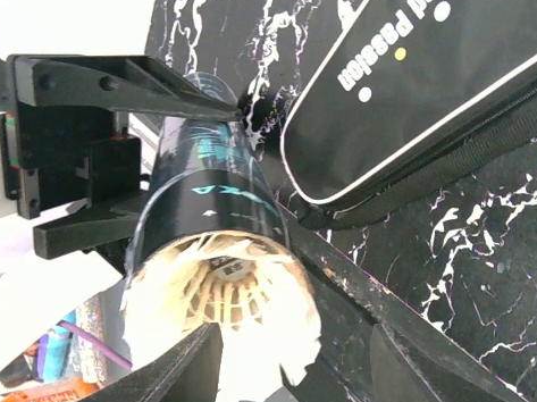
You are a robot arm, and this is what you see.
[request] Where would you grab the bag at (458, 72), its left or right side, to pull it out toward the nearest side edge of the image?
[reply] right
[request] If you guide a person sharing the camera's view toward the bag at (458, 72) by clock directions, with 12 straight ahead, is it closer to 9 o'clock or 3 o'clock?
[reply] 3 o'clock
